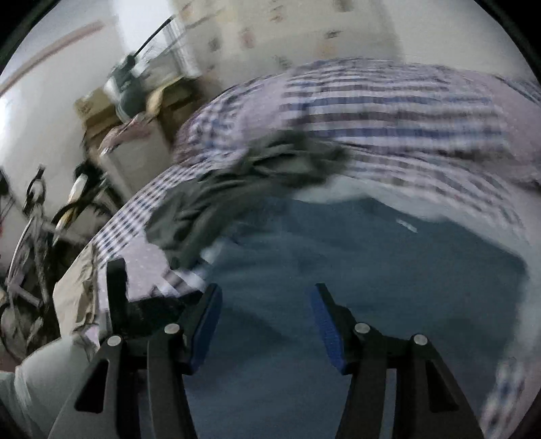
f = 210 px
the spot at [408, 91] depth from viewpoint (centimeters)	33.7
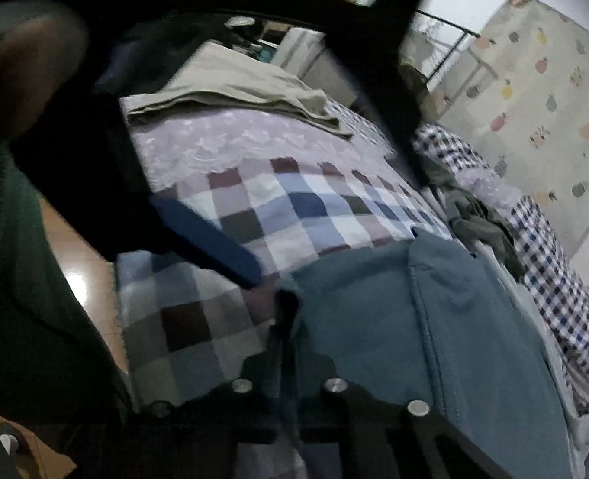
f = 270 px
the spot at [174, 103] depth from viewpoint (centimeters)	22.6
